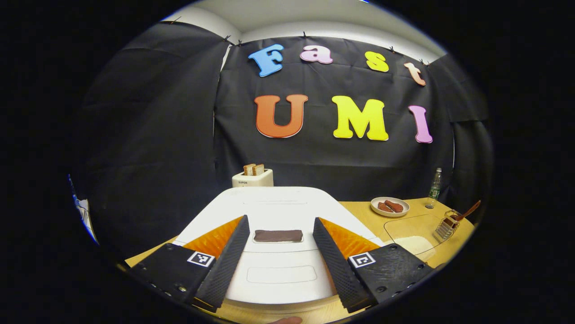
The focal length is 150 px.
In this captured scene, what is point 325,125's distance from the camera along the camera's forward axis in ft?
2.33

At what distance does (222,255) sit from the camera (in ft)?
0.24

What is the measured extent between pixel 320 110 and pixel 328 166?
34.3 cm

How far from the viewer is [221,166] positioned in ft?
2.61

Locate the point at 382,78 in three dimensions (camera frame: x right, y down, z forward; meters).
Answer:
(0.616, -0.623, 0.600)

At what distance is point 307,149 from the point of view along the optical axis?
2.404 feet

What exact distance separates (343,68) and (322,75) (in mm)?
163

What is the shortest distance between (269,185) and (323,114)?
49.5cm

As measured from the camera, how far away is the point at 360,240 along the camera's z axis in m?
0.09

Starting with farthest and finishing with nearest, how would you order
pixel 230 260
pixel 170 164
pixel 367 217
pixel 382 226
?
pixel 170 164
pixel 367 217
pixel 382 226
pixel 230 260

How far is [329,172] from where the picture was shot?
72.5 cm

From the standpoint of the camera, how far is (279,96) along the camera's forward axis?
734 millimetres

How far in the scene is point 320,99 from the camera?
27.75 inches

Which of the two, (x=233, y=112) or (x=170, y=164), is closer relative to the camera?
(x=170, y=164)

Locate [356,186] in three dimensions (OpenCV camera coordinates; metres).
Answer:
(0.379, 0.133, 0.704)

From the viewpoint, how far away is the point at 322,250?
110 millimetres

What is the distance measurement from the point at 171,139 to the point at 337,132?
853 mm

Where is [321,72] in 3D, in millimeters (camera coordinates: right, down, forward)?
(213, -632, 678)

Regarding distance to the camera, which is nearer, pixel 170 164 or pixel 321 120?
pixel 170 164

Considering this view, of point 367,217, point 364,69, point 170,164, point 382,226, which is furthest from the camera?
point 364,69

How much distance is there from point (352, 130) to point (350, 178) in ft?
0.97

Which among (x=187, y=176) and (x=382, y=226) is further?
(x=187, y=176)

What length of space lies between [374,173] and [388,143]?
21.1 centimetres
